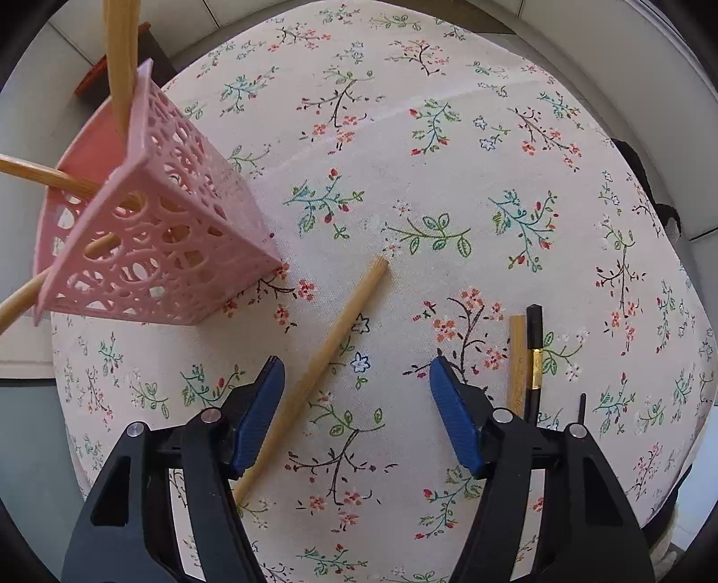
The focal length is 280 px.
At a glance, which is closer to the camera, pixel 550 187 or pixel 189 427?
pixel 189 427

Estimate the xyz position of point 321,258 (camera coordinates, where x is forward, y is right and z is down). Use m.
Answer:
(0.135, -0.019, -0.017)

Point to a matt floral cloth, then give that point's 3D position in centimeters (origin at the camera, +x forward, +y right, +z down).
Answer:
(449, 179), at (13.3, 4.8, -6.0)

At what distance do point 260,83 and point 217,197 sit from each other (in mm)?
141

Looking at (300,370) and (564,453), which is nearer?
(564,453)

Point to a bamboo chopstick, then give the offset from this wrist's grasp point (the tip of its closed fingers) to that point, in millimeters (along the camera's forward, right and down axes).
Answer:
[330, 348], offset (-6, -13, -10)

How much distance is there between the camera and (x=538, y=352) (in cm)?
11.0

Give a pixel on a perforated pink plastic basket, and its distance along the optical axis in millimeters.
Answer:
[180,233], 72 millimeters

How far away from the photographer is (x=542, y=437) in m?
0.065

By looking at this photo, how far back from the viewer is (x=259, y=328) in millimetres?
133

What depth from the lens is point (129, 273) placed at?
6.9 centimetres

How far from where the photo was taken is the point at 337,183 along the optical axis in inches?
5.49

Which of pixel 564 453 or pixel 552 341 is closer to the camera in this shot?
pixel 564 453

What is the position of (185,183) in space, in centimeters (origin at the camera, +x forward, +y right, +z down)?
(6.5, -5.1, -3.3)

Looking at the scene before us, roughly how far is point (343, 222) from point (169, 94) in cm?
23.1

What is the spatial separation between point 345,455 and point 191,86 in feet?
0.994

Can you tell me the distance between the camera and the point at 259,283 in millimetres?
137

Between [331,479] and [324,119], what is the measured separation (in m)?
0.206

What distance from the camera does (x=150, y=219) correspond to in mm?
57

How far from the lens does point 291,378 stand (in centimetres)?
12.7
